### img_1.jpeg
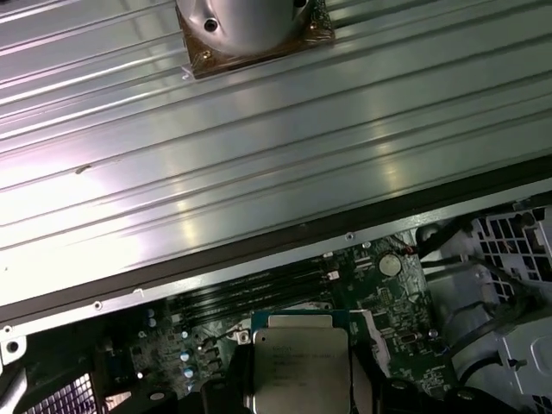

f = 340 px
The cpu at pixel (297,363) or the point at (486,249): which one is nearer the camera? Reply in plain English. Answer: The nearer one is the cpu at pixel (297,363).
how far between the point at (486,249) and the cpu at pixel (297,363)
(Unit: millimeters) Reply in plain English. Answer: Around 256 millimetres.
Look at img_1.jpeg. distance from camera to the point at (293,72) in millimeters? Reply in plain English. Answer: About 373 millimetres.
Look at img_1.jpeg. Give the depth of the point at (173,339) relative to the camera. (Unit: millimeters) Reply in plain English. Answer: Approximately 321 millimetres.
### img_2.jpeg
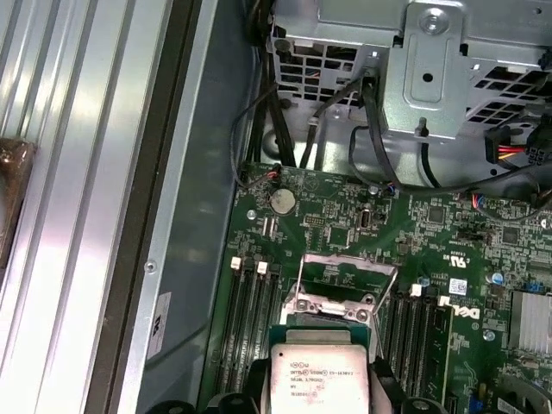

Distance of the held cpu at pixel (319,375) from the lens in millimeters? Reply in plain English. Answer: Close to 148 millimetres.
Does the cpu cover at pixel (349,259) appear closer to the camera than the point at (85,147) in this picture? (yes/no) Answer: Yes.
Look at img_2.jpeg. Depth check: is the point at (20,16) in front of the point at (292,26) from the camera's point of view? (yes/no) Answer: No.
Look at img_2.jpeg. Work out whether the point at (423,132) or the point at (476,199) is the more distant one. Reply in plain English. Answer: I think the point at (476,199).
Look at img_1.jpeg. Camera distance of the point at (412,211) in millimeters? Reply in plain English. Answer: It's about 179 millimetres away.
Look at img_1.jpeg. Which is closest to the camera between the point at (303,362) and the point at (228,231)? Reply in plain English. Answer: The point at (303,362) is closer to the camera.
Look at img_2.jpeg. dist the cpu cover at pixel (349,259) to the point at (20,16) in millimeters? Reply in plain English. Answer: roughly 375 millimetres
